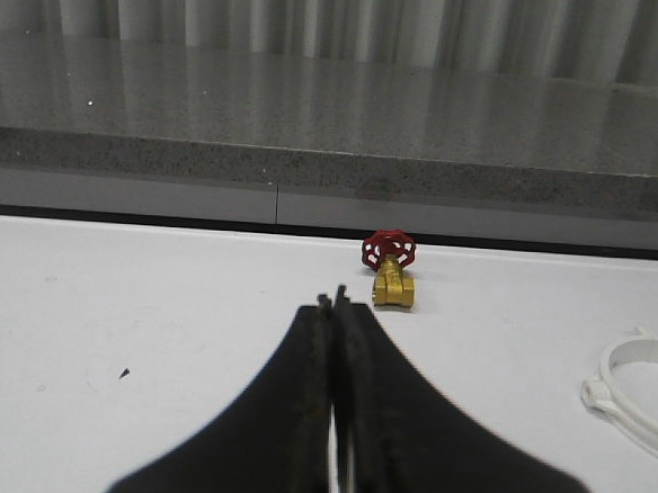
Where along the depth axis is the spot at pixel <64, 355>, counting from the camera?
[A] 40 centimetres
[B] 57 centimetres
A
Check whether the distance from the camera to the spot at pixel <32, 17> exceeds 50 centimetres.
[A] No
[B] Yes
B
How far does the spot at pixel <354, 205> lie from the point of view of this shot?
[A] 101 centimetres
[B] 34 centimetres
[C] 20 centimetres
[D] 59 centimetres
D
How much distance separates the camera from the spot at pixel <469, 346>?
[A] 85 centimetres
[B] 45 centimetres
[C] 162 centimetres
B
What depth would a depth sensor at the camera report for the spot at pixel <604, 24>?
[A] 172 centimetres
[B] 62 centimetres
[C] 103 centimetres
C
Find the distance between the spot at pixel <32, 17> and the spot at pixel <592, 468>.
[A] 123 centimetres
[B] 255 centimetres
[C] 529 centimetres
A
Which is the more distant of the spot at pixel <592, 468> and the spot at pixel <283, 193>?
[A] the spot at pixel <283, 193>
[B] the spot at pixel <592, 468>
A
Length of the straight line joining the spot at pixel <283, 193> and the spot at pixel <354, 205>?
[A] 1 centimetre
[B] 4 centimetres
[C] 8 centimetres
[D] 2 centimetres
C
